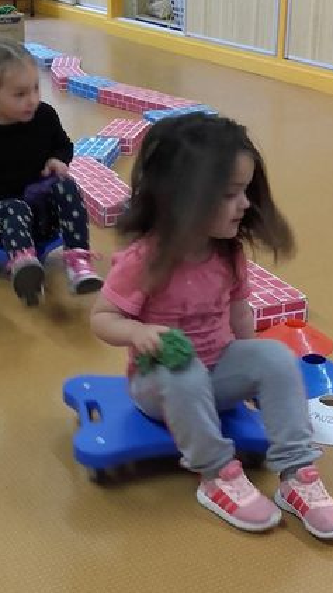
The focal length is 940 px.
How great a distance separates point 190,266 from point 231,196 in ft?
0.55

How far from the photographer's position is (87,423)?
1.71 m

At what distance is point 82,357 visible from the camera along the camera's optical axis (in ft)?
7.17

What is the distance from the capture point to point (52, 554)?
59.0 inches

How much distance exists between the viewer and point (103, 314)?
1637 mm

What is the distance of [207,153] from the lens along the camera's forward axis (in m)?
1.49

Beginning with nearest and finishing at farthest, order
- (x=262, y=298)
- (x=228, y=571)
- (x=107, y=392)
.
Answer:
(x=228, y=571), (x=107, y=392), (x=262, y=298)

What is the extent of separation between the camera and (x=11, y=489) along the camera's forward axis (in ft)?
5.49

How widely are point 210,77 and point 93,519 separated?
13.9 ft

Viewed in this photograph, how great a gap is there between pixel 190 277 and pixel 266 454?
0.34m

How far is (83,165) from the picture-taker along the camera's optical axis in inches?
133

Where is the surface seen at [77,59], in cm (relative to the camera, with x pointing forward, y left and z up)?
(551, 51, 137)

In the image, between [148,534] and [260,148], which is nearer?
[148,534]

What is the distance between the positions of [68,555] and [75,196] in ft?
4.03

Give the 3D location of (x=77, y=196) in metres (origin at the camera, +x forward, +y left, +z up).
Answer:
(2.52, 0.24, 0.27)

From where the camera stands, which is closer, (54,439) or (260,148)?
(54,439)

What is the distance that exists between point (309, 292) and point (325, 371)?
524 mm

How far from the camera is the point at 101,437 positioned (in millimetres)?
1657

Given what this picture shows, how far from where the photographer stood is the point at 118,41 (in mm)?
6823

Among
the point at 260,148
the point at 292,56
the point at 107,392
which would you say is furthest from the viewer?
the point at 292,56

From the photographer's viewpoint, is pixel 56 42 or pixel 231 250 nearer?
pixel 231 250

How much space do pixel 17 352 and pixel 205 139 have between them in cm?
92

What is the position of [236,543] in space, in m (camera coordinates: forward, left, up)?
(1.54, -0.11, -0.40)
